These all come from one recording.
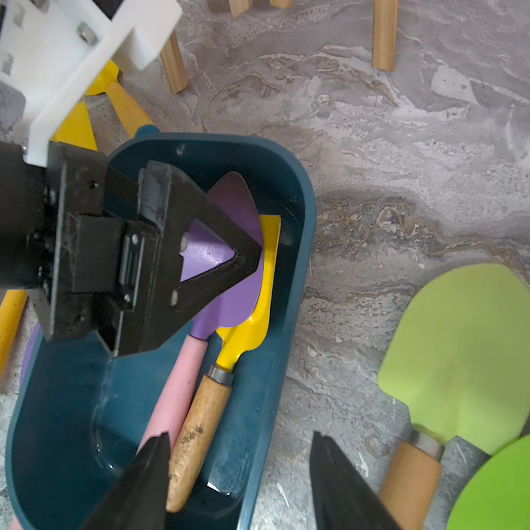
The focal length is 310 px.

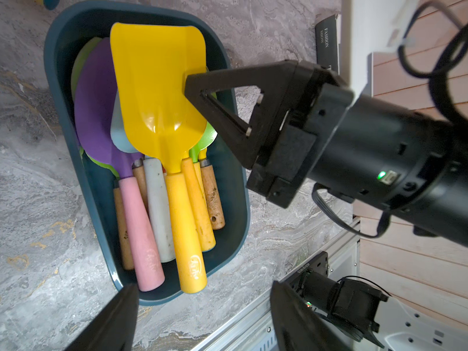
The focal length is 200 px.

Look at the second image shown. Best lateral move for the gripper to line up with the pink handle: left.
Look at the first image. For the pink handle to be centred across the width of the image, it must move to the right.
